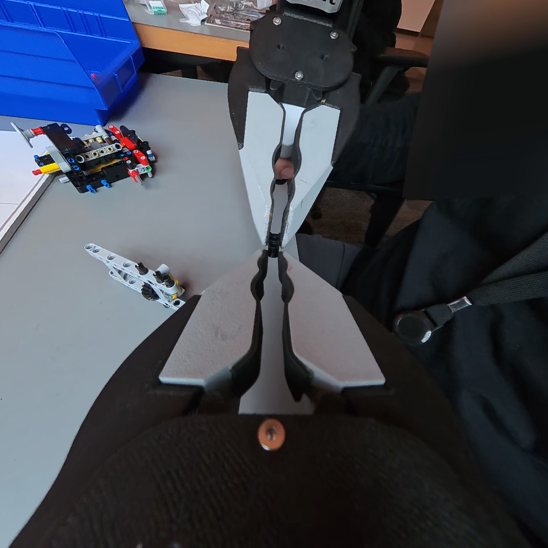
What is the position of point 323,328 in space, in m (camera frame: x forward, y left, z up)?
(0.080, -0.017, -0.019)

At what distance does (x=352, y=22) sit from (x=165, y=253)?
0.744 metres

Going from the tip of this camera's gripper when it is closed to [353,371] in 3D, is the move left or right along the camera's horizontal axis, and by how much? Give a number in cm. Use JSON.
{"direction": "right", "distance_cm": 2.3}

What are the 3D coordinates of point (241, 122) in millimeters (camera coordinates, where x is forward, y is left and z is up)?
(151, 21, 100)

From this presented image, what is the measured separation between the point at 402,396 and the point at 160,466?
2.31 inches

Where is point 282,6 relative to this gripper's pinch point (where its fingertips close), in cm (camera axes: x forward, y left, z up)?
(0.5, -0.6, 16.8)

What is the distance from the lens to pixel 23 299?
0.620 feet

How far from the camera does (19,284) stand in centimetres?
19.5

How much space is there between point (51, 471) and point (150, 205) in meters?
0.234

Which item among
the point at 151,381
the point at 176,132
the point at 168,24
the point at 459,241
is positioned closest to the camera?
the point at 151,381

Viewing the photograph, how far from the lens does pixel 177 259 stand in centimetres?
23.1

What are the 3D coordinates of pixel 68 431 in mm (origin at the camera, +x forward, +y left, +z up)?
(148, 133, -102)

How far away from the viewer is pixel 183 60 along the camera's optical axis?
0.461m

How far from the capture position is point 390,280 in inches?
10.16

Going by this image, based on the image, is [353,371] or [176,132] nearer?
[353,371]

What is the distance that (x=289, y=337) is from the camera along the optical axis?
0.077 meters

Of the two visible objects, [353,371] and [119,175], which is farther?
[119,175]

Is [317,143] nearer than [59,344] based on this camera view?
Yes

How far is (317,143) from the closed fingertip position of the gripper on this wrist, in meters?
0.078

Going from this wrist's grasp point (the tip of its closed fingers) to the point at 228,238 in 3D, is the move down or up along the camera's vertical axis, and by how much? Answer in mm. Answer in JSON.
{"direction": "up", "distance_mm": 24}

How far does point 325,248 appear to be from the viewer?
0.404 m

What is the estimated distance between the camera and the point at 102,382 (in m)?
0.166

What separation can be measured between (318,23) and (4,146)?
379 mm

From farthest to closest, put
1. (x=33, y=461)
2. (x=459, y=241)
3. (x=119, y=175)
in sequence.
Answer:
(x=119, y=175)
(x=459, y=241)
(x=33, y=461)

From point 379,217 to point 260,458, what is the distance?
50.6 centimetres

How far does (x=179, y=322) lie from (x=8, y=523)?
16.6 cm

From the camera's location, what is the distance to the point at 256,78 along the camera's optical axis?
15.5 cm
